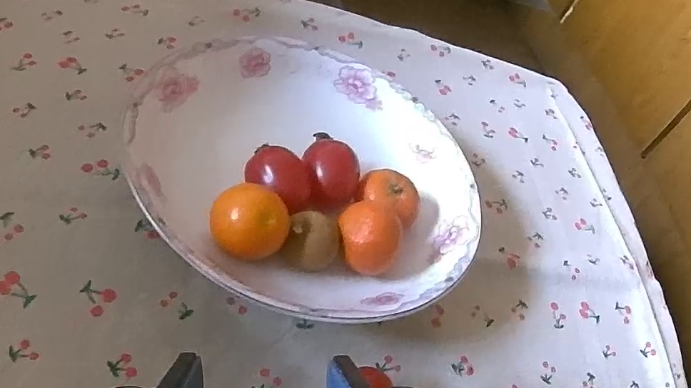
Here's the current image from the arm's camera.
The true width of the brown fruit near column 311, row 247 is 2.4 centimeters.
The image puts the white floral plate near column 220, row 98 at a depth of 29.4 centimeters.
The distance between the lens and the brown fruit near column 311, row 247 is 23.3 centimeters.
